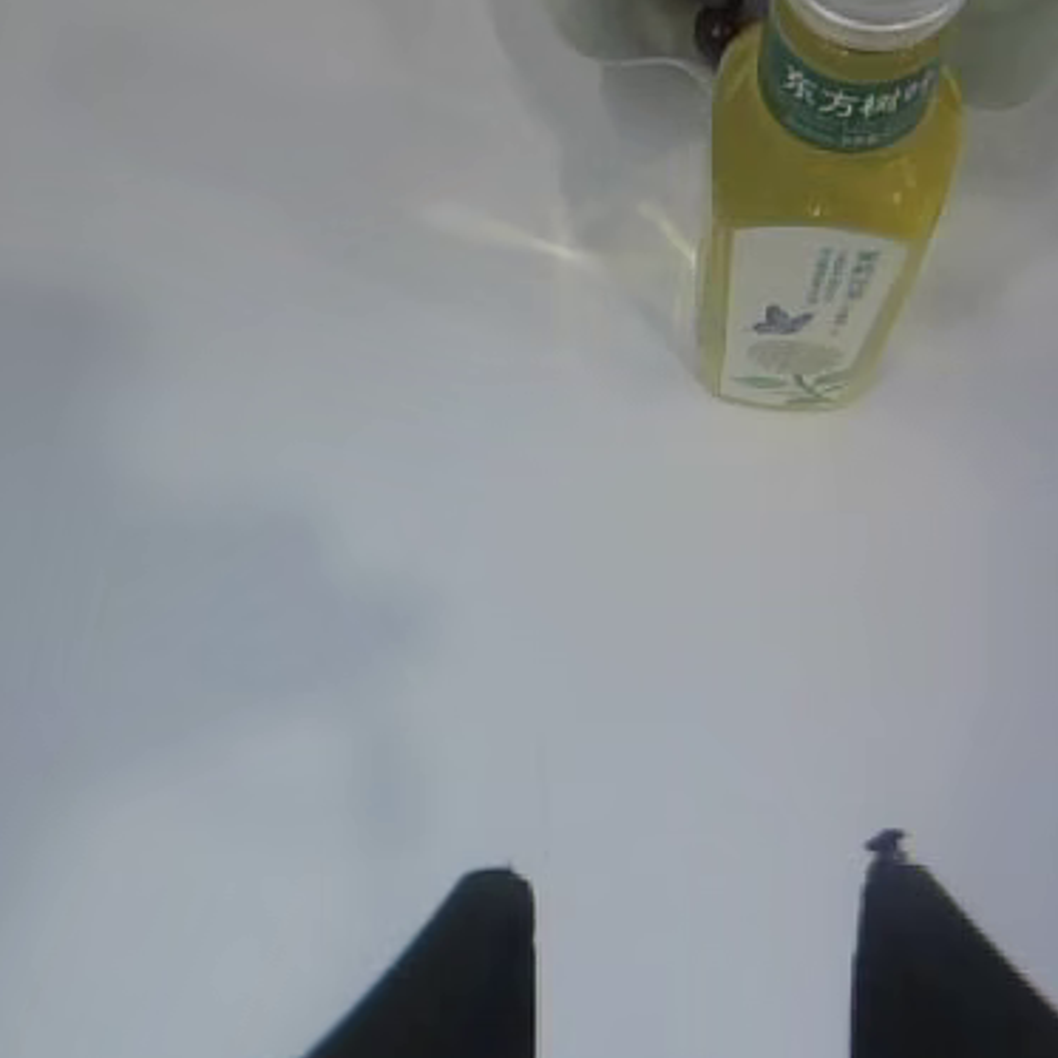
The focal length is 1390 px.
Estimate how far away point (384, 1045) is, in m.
0.088
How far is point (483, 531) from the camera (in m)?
0.453
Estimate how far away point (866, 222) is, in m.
0.339
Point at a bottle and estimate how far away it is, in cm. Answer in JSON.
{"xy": [841, 106], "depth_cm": 30.8}
